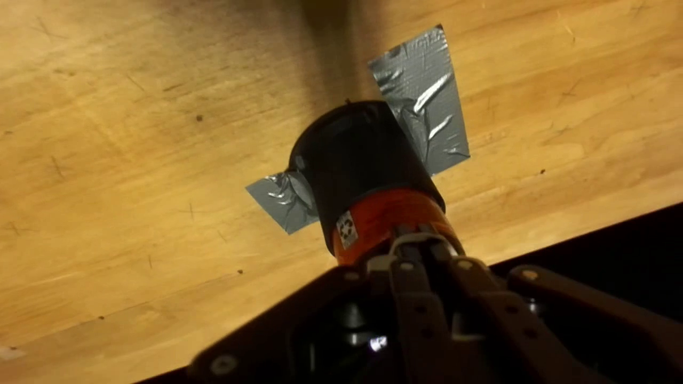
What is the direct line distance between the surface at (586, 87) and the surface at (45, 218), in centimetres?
39.7 cm.
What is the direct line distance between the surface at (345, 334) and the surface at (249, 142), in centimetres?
16.9 cm.
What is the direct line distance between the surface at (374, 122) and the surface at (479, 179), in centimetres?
14.0 cm.
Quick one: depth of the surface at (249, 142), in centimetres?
25.8 cm.
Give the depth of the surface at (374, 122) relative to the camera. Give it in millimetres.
250 mm.
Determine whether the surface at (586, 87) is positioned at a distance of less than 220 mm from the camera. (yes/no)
No.
